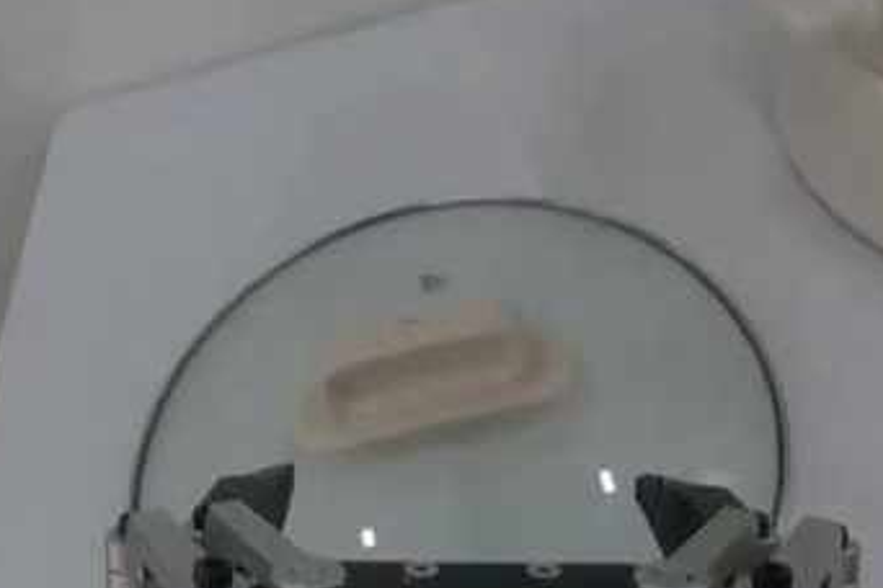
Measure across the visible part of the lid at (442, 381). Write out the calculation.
True size ≈ 27.3 cm
Edges: (169, 381), (770, 381)
Size in the image = 770 − 169 = 601 px
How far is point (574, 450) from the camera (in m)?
0.34
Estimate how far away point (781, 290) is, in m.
0.39
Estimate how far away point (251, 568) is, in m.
0.16
